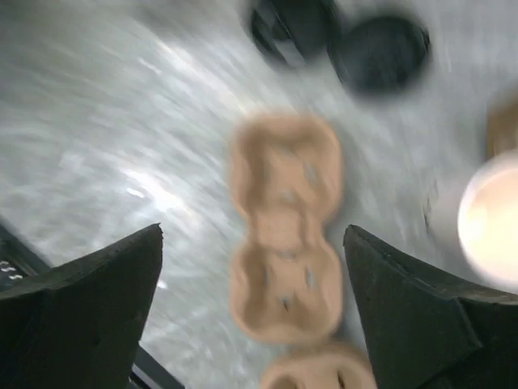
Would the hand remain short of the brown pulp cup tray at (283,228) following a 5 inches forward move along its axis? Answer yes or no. No.
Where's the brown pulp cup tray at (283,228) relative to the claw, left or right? My answer: right.
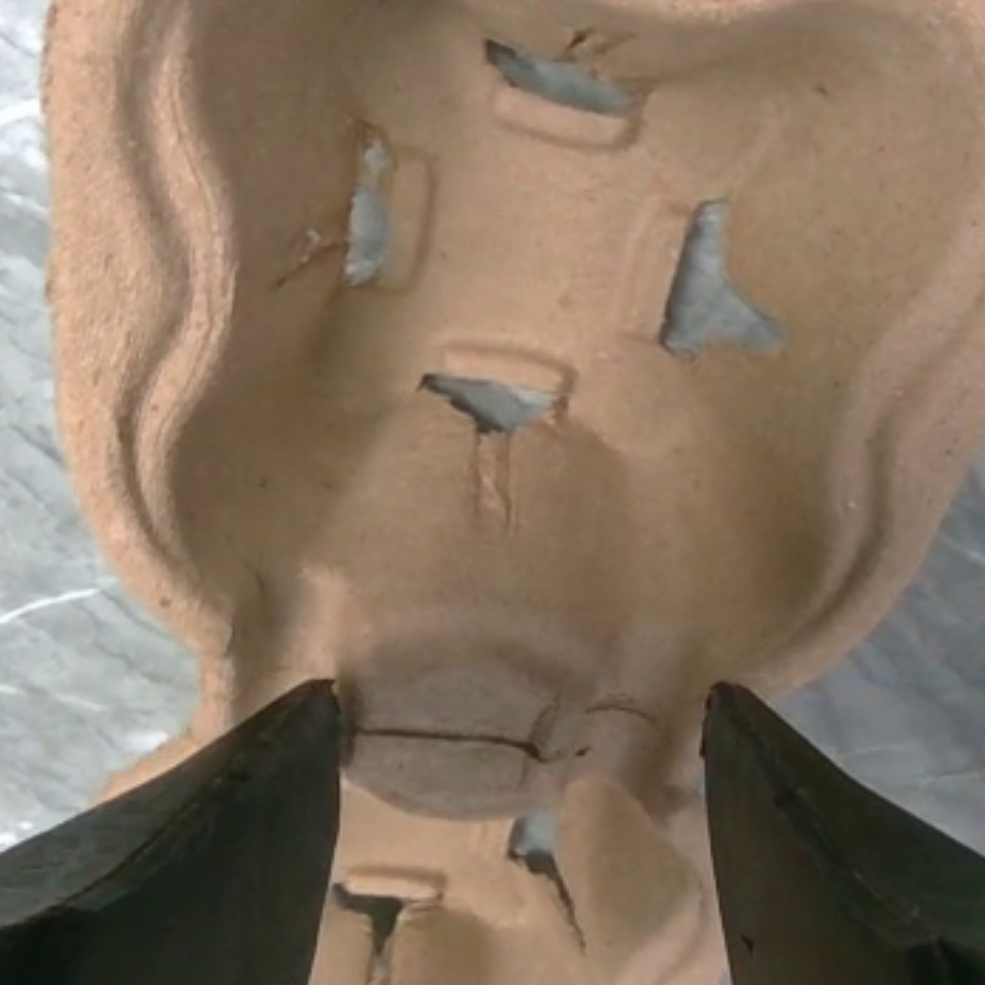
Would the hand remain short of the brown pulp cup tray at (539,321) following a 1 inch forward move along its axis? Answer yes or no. Yes.
